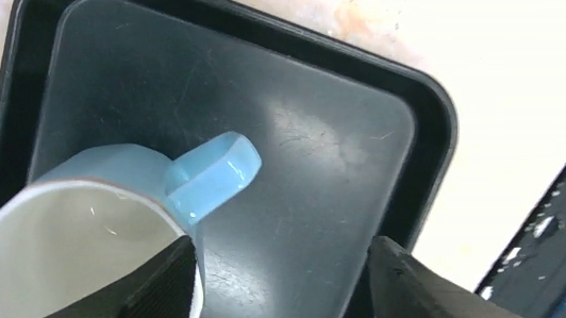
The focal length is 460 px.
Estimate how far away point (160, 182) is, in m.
0.182
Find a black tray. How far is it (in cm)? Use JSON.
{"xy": [144, 62], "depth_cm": 24.9}
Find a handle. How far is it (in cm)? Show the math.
Pixel: (210, 173)
Edge pixels: (171, 202), (251, 144)
Apparent span = sqrt((251 - 171)^2 + (202 - 144)^2) = 99 px
Real span ≈ 3.8 cm
Distance = focal length * real span / apparent span = 460 * 3.8 / 99 = 17.7 cm
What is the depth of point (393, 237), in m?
0.289
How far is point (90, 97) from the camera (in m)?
0.250
